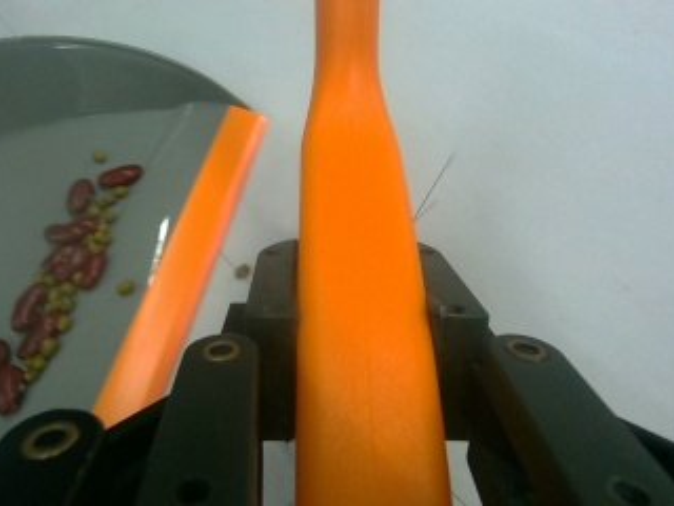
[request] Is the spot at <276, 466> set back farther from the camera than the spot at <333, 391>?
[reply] yep
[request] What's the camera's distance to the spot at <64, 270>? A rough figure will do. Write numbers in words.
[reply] one hundred sixty-three millimetres
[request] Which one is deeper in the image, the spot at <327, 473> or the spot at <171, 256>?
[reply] the spot at <171, 256>
